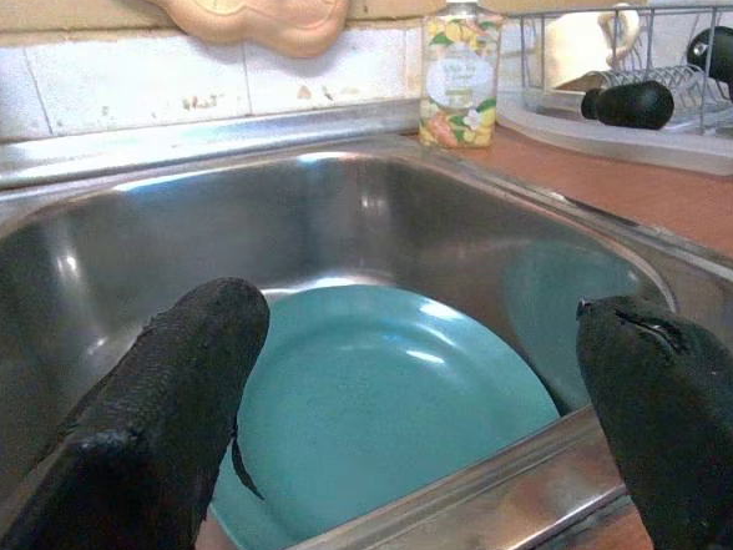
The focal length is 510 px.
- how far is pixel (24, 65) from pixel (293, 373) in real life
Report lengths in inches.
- 14 in
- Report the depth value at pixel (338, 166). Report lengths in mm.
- 478 mm
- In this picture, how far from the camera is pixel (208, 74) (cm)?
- 50 cm
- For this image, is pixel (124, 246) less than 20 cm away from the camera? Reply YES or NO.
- NO
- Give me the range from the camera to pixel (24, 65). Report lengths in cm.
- 44 cm
